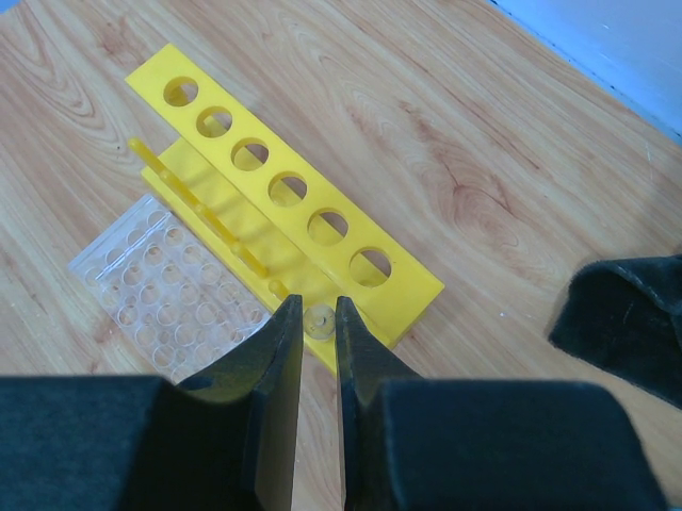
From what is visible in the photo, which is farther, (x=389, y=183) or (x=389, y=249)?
(x=389, y=183)

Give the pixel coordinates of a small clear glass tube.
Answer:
(317,317)

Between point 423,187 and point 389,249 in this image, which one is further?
point 423,187

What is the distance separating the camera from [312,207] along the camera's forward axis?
0.227m

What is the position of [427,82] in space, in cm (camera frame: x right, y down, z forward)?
(7.7, -14.5, 35.2)

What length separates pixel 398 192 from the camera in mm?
325

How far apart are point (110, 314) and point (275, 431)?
0.279 metres

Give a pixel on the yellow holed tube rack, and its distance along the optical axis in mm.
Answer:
(310, 208), 227 mm

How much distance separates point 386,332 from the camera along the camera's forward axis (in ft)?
0.674

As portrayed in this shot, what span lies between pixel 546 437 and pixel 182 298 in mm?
306

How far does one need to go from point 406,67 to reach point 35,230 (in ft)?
1.100

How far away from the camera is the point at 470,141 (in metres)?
0.335

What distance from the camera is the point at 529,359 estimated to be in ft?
0.940

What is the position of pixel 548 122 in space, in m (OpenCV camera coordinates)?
(0.172, -0.106, 0.336)

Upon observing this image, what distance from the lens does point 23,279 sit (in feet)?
1.045

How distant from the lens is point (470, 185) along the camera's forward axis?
324 millimetres

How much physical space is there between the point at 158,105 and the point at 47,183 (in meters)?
0.164

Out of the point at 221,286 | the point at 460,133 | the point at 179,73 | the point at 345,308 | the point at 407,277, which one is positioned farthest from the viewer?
the point at 460,133

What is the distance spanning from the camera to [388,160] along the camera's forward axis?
333 mm
